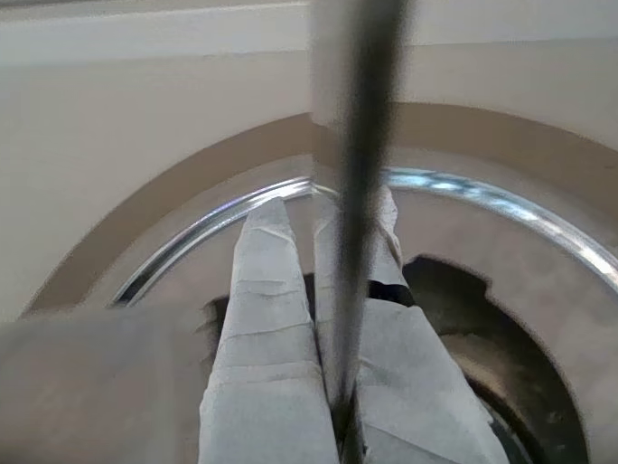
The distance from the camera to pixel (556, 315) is 9 inches.
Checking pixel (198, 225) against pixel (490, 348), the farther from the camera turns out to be pixel (198, 225).
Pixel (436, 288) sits 9 inches from the camera.
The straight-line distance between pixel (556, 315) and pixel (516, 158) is 3 inches.
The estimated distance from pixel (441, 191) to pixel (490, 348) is 3 inches.
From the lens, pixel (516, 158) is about 10 inches away.
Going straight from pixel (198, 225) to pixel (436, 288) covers 4 inches.
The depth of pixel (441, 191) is 10 inches.
